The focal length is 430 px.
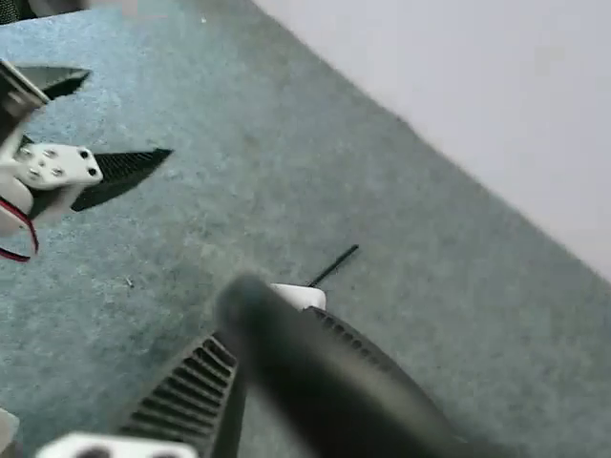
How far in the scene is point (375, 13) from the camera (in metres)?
0.529

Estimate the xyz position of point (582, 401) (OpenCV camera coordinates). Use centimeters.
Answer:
(23.2, 14.9, 37.3)

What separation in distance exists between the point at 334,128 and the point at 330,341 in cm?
44.9

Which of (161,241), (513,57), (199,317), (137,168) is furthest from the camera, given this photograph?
(513,57)

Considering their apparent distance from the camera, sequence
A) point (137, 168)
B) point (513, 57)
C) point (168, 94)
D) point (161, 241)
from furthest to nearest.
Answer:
point (168, 94), point (513, 57), point (161, 241), point (137, 168)

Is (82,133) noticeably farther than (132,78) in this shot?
No

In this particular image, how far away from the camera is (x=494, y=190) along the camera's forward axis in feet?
1.669

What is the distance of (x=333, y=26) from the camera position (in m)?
0.583

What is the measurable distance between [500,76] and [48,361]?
18.92 inches

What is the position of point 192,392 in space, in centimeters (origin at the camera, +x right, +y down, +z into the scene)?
(-2.5, 3.3, 8.8)

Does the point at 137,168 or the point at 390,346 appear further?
the point at 390,346

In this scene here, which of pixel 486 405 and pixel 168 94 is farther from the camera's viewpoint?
pixel 168 94

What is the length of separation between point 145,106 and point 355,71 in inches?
10.88

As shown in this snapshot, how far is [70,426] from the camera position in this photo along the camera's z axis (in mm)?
290

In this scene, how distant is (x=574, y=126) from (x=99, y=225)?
1.485 feet

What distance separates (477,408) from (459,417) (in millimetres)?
19

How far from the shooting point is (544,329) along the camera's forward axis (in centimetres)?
41.1

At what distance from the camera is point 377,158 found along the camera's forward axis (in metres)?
0.512

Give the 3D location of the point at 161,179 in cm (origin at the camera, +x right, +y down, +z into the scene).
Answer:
(-15.2, -4.9, 43.0)

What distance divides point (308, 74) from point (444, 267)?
1.068 feet

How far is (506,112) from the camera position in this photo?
45.9 centimetres

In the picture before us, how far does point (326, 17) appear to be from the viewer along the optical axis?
0.586 meters

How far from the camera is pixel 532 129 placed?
447 millimetres
